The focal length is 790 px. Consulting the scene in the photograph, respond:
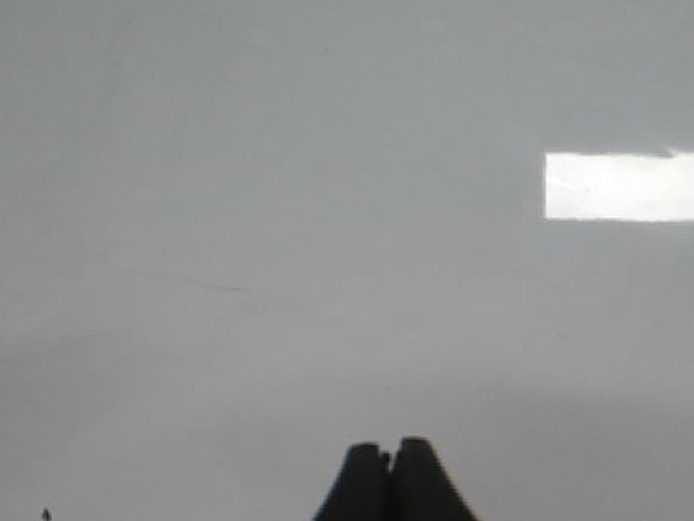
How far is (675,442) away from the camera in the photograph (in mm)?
178

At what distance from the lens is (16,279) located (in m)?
0.257

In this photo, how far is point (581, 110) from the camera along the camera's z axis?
21.3 centimetres

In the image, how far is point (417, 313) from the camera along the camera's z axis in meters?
0.209

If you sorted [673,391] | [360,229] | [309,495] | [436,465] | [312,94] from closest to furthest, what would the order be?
[436,465]
[673,391]
[309,495]
[360,229]
[312,94]

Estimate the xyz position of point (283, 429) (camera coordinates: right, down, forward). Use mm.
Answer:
(-17, 45, 211)

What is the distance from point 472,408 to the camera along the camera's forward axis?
0.196 m

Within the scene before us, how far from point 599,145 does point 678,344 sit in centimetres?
5.7

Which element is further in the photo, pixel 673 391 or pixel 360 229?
pixel 360 229

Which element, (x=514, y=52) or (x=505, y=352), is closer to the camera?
(x=505, y=352)

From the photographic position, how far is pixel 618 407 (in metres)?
0.185

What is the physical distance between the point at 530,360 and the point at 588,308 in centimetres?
2.0

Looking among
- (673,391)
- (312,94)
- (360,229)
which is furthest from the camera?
(312,94)

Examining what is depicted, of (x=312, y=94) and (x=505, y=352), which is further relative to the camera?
(x=312, y=94)

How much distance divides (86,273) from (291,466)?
0.303ft

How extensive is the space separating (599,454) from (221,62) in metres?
0.167

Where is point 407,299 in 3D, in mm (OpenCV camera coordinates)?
(16, 10, 212)

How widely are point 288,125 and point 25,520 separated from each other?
0.135 metres

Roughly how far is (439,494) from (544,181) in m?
0.132

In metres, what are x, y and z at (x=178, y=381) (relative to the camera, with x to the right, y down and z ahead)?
(-0.047, 0.034, 0.226)

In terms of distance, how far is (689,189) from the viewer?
0.197m

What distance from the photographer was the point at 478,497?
0.188 meters

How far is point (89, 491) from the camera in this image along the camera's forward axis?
22.2 cm
